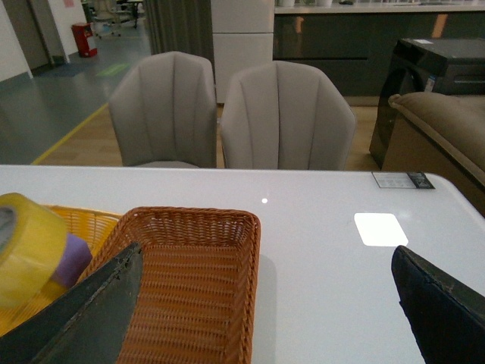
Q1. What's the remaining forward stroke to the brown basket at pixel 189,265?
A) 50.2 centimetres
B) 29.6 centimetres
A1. B)

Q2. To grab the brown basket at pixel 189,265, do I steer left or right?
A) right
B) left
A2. B)

